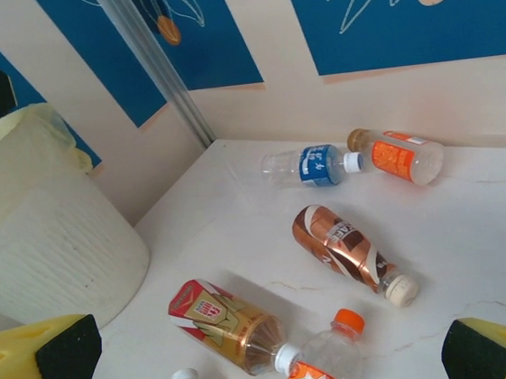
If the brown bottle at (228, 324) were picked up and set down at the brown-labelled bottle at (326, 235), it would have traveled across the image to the right.
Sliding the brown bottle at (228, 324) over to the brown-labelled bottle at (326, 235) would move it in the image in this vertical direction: up.
